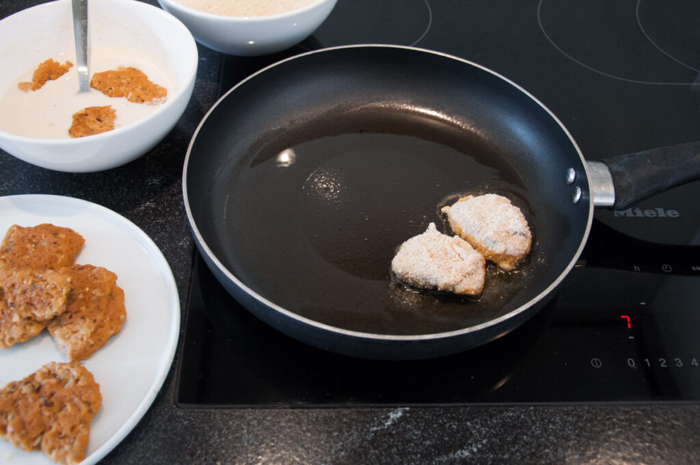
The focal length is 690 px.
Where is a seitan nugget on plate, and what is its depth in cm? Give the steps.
Pixel: (89, 312)
Edge pixels: (71, 360), (104, 268)
Span in the image = sqrt((104 - 71)^2 + (360 - 268)^2) = 98 px
Real span ≈ 6.1 cm
Depth = focal length * real span / span in the image = 690 * 6.1 / 98 = 42.9 cm
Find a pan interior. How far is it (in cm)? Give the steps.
Pixel: (364, 208)
Edge pixels: (187, 185), (577, 233)
Span in the image = sqrt((577 - 187)^2 + (233 - 185)^2) = 393 px
Real span ≈ 29.4 cm
Depth = focal length * real span / span in the image = 690 * 29.4 / 393 = 51.6 cm
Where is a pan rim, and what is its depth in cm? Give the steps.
Pixel: (372, 335)
Edge pixels: (184, 200), (588, 231)
Span in the image = sqrt((588 - 184)^2 + (231 - 200)^2) = 405 px
Real span ≈ 24.1 cm
Depth = focal length * real span / span in the image = 690 * 24.1 / 405 = 41.1 cm
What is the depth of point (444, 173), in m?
0.536
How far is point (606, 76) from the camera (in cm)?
61.3
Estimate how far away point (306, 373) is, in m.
0.434
